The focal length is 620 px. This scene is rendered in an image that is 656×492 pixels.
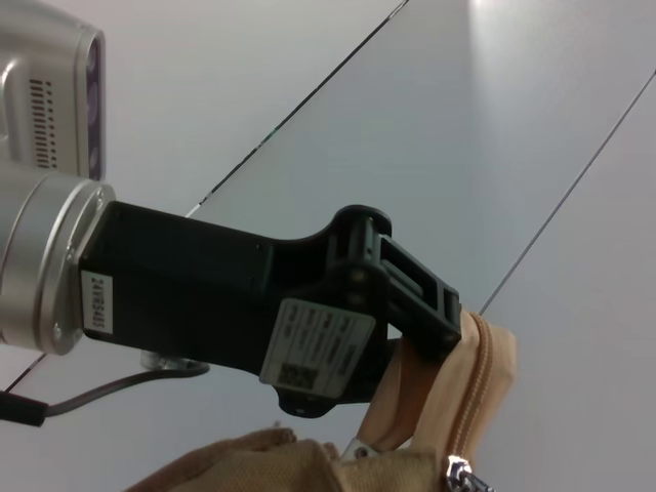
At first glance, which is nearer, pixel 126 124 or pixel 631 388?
pixel 631 388

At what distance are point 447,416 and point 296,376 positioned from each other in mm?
58

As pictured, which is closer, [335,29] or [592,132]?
[592,132]

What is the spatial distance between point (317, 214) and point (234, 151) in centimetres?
17.8

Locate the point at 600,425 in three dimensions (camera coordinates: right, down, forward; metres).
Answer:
(0.194, 0.131, 0.459)

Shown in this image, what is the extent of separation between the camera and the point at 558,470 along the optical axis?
44.8 cm

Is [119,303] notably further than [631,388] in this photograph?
No

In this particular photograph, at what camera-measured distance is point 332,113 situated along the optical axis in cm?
83.0

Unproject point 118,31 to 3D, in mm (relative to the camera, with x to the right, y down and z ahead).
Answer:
(-234, -234, 677)

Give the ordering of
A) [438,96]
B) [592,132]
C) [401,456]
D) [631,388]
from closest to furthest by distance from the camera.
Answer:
[401,456], [631,388], [592,132], [438,96]

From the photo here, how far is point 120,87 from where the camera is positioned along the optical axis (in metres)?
0.696

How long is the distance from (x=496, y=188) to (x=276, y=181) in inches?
10.73

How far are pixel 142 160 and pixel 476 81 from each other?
417 millimetres

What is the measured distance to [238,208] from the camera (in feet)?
2.496

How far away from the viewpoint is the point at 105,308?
216mm

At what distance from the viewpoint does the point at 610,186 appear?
601 mm

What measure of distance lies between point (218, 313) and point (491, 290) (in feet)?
1.303

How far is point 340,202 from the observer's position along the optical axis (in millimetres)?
710

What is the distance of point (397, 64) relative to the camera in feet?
2.814

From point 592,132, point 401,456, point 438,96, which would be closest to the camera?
point 401,456

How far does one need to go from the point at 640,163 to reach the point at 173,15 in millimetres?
524

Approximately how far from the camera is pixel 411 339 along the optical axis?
0.214 meters

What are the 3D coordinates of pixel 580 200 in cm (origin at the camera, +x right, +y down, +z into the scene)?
(23.6, -4.5, 60.1)
